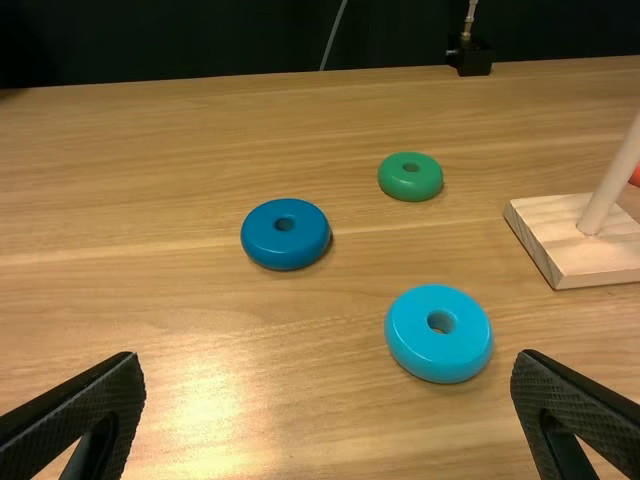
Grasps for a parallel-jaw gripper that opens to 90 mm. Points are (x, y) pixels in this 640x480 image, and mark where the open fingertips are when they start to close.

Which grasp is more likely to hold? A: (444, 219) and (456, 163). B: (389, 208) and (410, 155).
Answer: B

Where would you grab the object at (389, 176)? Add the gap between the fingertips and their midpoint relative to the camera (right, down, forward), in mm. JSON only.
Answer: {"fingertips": [[365, 176], [453, 187]], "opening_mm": 79, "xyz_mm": [77, -51, 356]}

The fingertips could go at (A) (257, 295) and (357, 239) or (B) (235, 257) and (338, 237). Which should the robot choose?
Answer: B

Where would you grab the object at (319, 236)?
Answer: [[228, 246], [342, 233]]

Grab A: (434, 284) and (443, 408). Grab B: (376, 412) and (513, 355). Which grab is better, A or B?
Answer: A

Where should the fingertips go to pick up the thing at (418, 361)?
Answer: [[370, 315], [507, 366]]

